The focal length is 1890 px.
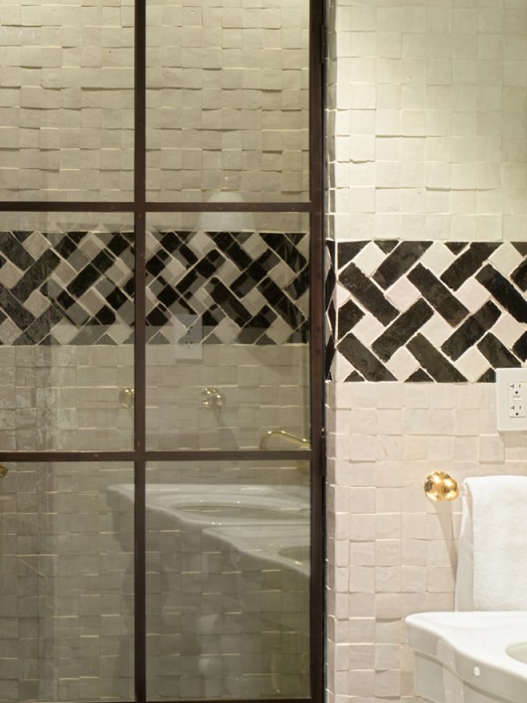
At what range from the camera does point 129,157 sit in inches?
158

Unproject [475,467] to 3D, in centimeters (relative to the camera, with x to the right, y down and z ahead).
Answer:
(44, 24, 394)

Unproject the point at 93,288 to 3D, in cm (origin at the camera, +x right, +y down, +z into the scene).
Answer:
(-35, -13, 399)

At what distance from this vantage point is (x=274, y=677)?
13.1 feet

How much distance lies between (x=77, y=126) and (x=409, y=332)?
807 mm

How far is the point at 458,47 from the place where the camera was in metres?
3.97

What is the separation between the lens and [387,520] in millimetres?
3913

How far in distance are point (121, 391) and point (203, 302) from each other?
0.25 metres

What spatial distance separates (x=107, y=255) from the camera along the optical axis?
13.1ft

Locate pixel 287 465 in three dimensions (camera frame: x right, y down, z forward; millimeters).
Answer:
(51, 241, 4008)

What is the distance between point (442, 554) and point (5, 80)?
1.33m

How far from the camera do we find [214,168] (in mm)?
4017

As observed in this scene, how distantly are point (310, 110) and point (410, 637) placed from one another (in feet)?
3.70

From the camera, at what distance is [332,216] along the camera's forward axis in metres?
3.95

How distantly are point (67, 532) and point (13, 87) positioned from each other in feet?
3.02

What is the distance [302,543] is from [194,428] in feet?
1.10

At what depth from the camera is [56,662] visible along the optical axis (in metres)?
3.94

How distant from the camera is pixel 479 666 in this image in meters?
3.29
